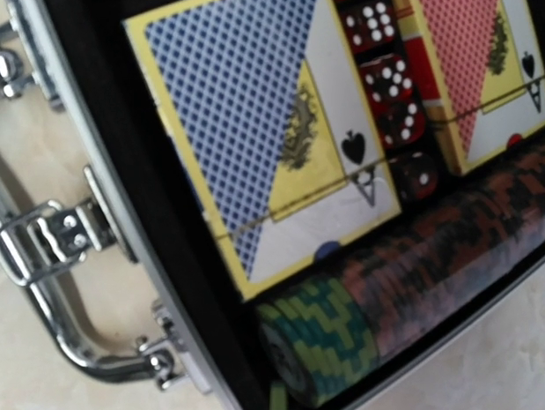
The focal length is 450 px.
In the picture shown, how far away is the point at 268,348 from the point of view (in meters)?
0.144

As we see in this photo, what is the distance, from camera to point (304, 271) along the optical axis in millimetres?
147

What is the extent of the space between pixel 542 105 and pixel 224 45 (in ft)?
0.472

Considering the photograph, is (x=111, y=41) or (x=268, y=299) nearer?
(x=111, y=41)

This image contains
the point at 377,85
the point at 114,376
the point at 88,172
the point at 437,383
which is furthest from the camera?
the point at 437,383

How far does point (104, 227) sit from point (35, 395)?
0.076 meters

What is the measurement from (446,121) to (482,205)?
0.034m

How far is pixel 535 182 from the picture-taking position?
0.537 ft

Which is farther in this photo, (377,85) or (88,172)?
(377,85)

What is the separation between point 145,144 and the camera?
0.118 meters

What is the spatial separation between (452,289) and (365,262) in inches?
1.27

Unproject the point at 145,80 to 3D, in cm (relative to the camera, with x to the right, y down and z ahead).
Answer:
(-3.5, -3.4, 11.8)

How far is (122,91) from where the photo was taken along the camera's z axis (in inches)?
4.50

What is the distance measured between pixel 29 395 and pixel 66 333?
0.033m

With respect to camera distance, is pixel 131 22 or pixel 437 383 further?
pixel 437 383

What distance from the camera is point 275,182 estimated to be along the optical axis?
0.448ft

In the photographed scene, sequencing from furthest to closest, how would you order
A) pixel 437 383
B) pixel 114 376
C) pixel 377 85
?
1. pixel 437 383
2. pixel 377 85
3. pixel 114 376

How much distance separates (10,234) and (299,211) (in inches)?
3.45

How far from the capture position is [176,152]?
0.408 feet

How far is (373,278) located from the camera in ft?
0.468

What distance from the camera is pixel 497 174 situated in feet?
0.554

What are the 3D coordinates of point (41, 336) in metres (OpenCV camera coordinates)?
(-0.078, 0.045, 0.139)

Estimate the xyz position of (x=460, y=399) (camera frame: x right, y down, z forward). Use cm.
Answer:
(10.3, 10.6, 22.4)
